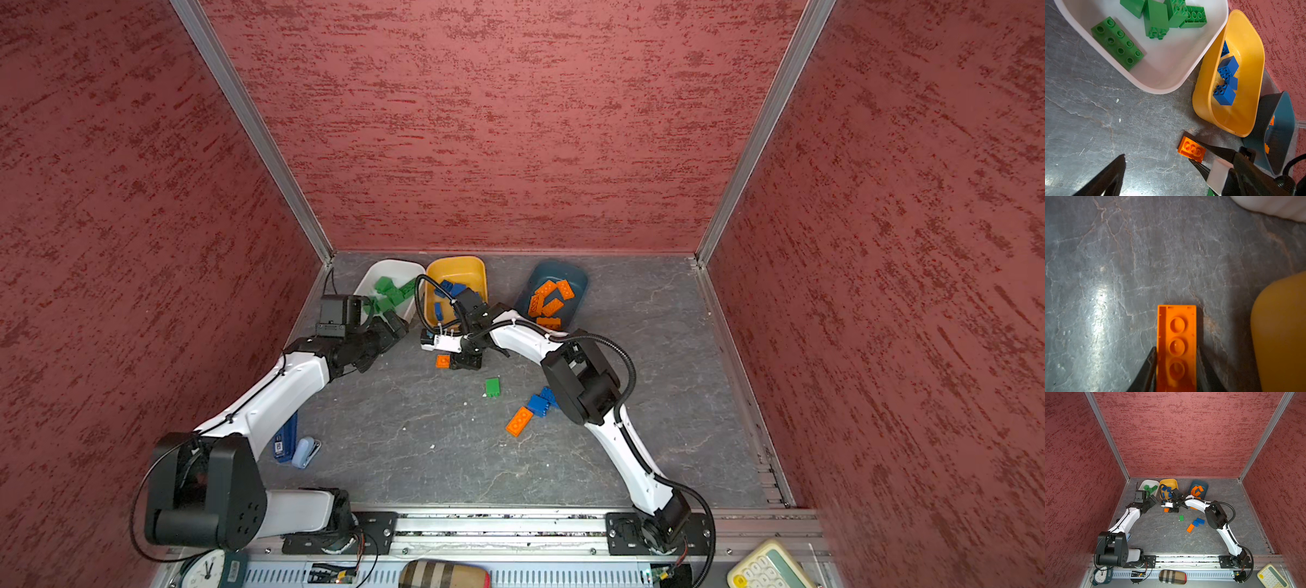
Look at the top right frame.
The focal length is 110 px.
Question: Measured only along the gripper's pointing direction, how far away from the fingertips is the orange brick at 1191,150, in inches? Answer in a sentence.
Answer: Moving straight along its axis, the tool tip reaches the level of the orange brick at 1191,150 after 3.9 inches.

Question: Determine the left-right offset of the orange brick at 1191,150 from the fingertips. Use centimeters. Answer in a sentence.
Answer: To line the gripper up with the orange brick at 1191,150, it needs to move 2.7 centimeters to the right.

